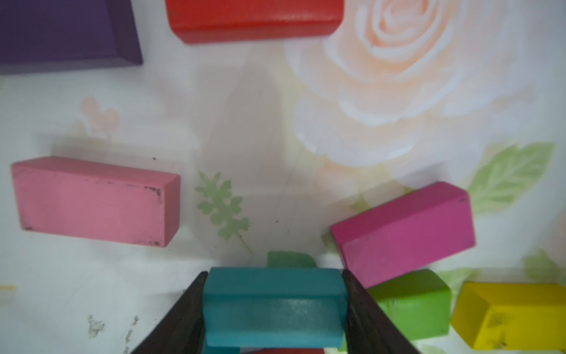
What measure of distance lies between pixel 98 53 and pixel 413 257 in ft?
0.50

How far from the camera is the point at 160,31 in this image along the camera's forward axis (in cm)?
8.1

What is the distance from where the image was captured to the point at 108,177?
8.2cm

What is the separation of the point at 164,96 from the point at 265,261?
91 millimetres

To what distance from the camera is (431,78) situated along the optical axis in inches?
3.50

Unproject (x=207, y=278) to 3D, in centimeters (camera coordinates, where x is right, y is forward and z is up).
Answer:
(-2.9, 8.4, -4.2)

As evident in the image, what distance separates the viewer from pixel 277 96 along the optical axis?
8.9 centimetres

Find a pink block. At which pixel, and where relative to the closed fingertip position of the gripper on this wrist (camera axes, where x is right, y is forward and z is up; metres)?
[95,201], offset (-0.076, -0.012, 0.039)

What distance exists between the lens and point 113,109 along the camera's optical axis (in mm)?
88

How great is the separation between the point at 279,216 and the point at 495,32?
0.403 ft

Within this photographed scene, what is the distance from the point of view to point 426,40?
85mm

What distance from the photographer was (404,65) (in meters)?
0.09

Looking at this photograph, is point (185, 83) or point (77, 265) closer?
point (185, 83)

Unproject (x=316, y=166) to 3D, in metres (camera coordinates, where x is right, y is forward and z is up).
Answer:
(0.020, 0.097, 0.002)

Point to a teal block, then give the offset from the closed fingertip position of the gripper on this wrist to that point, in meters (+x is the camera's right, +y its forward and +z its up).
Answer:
(274, 306), offset (-0.001, -0.018, 0.001)

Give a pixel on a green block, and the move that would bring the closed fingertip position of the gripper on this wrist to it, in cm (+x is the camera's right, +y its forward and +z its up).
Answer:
[410, 306], offset (7.0, 0.8, -1.5)

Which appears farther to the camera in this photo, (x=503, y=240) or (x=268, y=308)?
(x=503, y=240)

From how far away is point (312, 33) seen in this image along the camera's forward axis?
0.08 metres

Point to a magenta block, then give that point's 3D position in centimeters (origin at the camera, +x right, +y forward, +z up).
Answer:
(404,233), at (5.9, 9.2, -2.7)

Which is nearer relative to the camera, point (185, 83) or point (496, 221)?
point (185, 83)

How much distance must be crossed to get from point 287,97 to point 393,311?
4.52 inches
